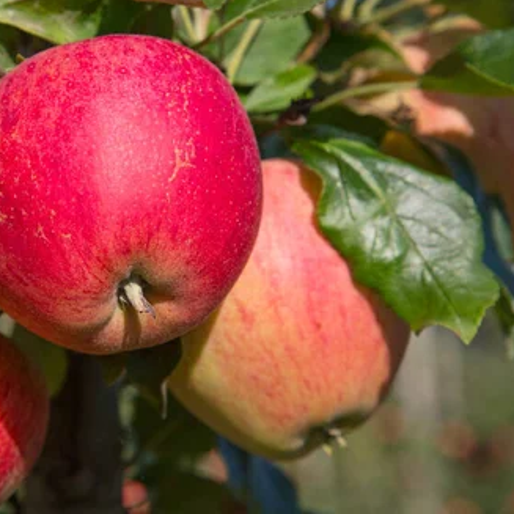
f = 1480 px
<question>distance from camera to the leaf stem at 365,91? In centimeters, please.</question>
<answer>42.6 cm.</answer>
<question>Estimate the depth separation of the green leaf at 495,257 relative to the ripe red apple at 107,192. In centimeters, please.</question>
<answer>10.8 cm.</answer>
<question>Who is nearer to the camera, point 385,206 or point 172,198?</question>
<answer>Point 172,198.</answer>
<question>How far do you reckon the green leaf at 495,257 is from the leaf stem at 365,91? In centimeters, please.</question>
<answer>7.0 cm.</answer>
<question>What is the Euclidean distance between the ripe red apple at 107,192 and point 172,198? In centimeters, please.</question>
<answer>1.5 cm.</answer>
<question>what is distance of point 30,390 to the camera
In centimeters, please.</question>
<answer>40.4 cm.</answer>
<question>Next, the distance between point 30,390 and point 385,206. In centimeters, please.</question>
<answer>10.9 cm.</answer>
